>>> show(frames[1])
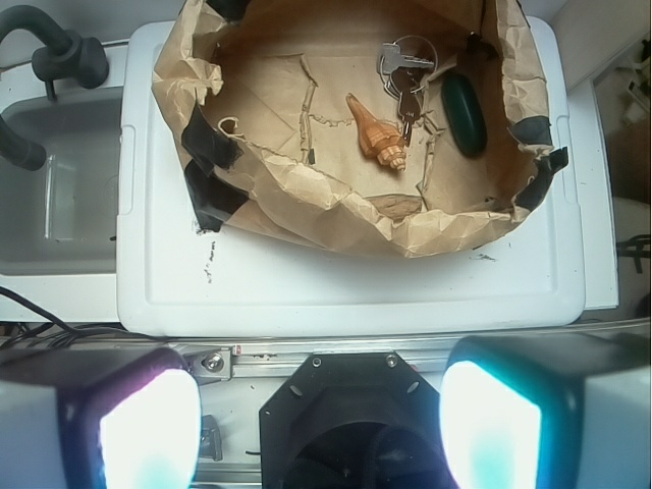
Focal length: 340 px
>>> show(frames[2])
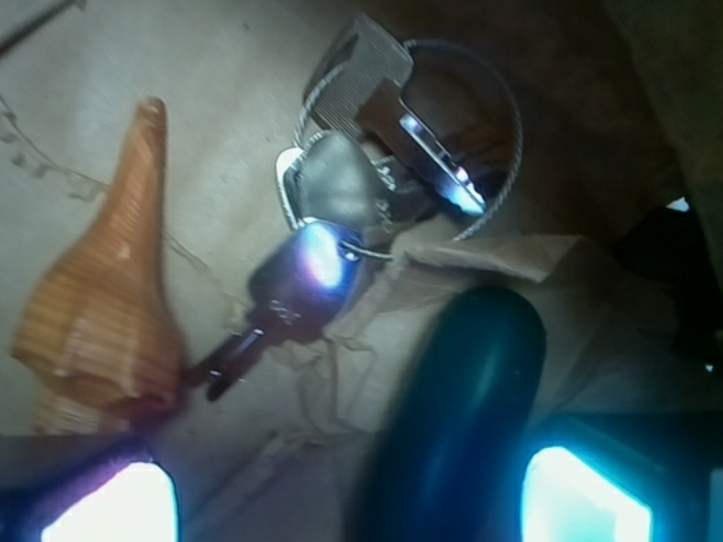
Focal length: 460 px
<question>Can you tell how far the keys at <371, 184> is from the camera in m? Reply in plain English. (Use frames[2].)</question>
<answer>The keys at <371, 184> appears at a camera distance of 0.10 m.</answer>
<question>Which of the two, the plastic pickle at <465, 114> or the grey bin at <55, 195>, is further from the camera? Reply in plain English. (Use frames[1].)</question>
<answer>Of the plastic pickle at <465, 114> and the grey bin at <55, 195>, the one sitting further away is the grey bin.</answer>
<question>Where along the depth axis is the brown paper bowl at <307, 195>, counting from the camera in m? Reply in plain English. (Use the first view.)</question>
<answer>The distance between the lens and the brown paper bowl at <307, 195> is 0.17 m.</answer>
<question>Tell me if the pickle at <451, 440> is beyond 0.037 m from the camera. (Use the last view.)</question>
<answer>Yes.</answer>
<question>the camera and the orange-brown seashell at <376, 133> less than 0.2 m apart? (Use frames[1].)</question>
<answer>No.</answer>
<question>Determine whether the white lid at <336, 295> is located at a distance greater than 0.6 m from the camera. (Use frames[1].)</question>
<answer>No.</answer>
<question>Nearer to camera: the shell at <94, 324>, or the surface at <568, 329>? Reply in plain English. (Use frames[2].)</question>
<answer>Of the shell at <94, 324> and the surface at <568, 329>, the camera is closer to the shell at <94, 324>.</answer>
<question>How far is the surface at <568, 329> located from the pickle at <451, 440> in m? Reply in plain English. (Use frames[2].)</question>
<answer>The surface at <568, 329> and the pickle at <451, 440> sit about 0.04 m from each other.</answer>
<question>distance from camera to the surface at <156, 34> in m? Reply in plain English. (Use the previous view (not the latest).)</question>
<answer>The camera sees the surface at <156, 34> at a depth of 0.32 m.</answer>
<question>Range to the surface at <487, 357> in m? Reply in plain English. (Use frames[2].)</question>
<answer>Relative to the camera, the surface at <487, 357> sits at a depth of 0.09 m.</answer>
